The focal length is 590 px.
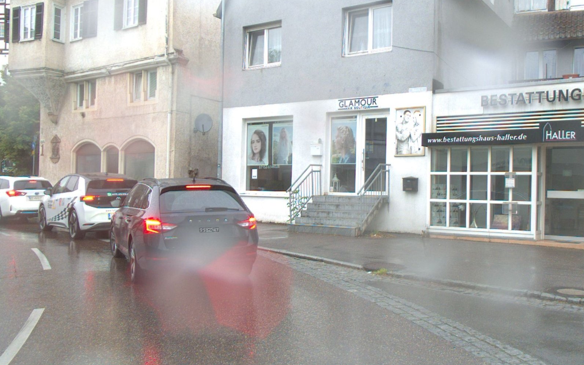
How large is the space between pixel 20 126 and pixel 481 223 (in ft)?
100

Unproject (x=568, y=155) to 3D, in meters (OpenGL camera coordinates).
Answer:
(8.58, 0.80, -18.09)

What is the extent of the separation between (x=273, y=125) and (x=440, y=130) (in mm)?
5744

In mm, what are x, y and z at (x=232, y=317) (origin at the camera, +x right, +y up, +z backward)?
(-825, -1795, -8300)

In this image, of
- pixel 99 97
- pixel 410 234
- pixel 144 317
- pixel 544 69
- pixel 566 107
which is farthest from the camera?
pixel 99 97

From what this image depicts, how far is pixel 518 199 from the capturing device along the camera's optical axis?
13.9m

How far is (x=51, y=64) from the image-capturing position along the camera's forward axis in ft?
84.1

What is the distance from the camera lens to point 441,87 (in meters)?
15.8

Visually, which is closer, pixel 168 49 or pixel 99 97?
pixel 168 49

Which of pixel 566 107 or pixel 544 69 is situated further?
pixel 544 69

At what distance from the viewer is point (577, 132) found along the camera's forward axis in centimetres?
1285

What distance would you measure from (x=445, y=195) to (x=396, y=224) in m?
1.59

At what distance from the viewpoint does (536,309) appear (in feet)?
23.7

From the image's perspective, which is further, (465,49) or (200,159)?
(200,159)

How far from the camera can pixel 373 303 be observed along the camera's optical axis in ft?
24.4

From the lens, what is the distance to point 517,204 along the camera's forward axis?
14.0 m

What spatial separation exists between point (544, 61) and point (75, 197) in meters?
18.3

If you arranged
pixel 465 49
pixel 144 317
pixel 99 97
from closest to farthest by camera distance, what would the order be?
pixel 144 317 → pixel 465 49 → pixel 99 97

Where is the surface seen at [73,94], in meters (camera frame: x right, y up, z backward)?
(-9.56, 3.67, -26.49)

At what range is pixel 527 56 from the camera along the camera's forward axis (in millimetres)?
23570

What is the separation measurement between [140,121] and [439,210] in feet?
42.2

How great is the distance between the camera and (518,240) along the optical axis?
13833 mm

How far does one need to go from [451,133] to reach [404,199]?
2.11 meters
